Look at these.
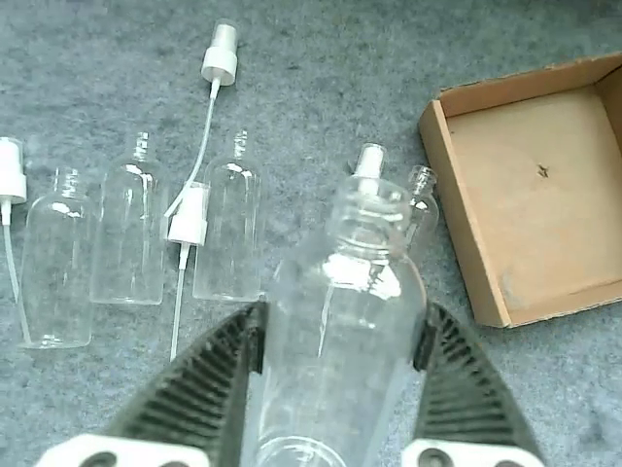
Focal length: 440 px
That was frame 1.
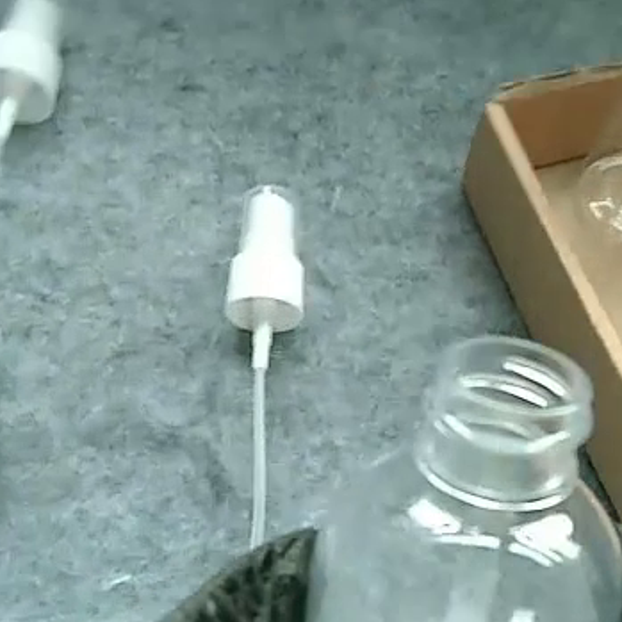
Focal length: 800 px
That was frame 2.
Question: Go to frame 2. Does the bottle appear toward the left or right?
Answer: Right

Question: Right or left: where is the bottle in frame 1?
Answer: Left

